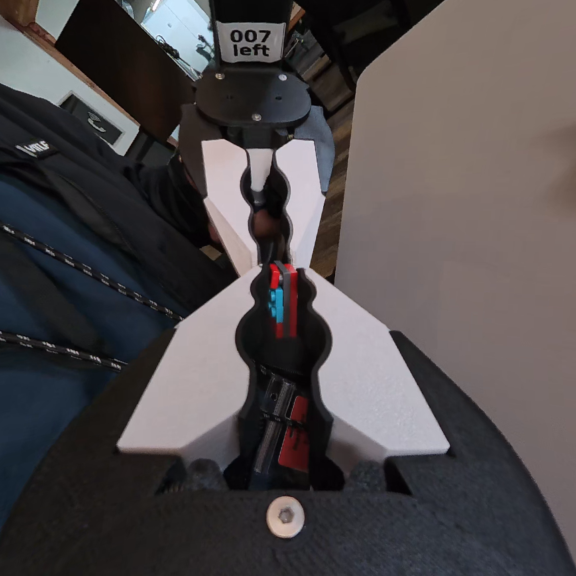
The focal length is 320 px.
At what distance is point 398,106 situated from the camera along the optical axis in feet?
1.11

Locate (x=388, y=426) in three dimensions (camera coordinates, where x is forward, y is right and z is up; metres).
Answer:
(0.068, 0.021, -0.030)

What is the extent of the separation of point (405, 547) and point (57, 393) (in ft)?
0.69

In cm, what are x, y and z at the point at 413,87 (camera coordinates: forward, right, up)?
(33.5, 12.9, 20.5)

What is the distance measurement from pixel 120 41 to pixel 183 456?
7.973ft

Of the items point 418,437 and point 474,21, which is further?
point 474,21

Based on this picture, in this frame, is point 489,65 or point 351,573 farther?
point 489,65

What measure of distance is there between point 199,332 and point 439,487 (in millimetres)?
68

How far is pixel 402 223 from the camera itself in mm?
247

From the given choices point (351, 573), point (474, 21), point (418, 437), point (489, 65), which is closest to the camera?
point (351, 573)

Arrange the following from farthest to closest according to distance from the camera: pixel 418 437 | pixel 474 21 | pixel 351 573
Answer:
pixel 474 21 → pixel 418 437 → pixel 351 573

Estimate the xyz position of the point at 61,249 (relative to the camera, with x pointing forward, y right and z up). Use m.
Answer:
(0.237, -0.168, 0.028)

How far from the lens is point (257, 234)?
0.24 metres

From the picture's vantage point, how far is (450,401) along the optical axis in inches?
2.93

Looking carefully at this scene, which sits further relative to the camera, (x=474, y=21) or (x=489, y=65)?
(x=474, y=21)

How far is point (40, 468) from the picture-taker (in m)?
0.06

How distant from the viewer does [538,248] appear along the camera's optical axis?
0.550 ft

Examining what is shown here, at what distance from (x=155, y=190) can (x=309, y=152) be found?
0.801 ft

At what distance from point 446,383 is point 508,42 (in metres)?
0.32

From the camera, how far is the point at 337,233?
167.6 centimetres

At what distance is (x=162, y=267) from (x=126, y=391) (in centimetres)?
22.5

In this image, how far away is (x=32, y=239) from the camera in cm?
22.0

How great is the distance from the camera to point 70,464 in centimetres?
5.9
